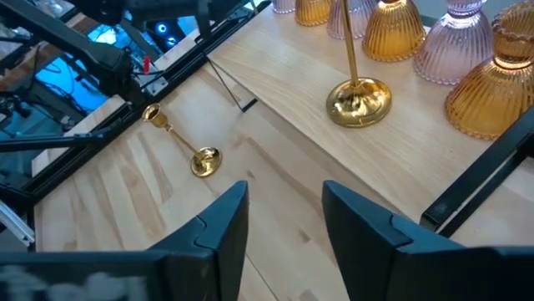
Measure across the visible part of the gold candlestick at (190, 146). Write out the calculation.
True span ≈ 16.4 cm
Endpoints: (150, 105), (215, 171)
Span in pixels = √((215 - 150)² + (171 - 105)²) = 93 px
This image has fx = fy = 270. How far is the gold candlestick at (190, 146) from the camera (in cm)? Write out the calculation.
Distance = focal length · true span / span in pixels = 270 · 16.4 / 93 = 47.6 cm
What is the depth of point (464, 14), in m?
0.227
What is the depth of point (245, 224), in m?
0.095
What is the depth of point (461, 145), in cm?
23.2
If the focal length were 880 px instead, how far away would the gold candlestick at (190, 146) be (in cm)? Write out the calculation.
Distance = focal length · true span / span in pixels = 880 · 16.4 / 93 = 155.2 cm
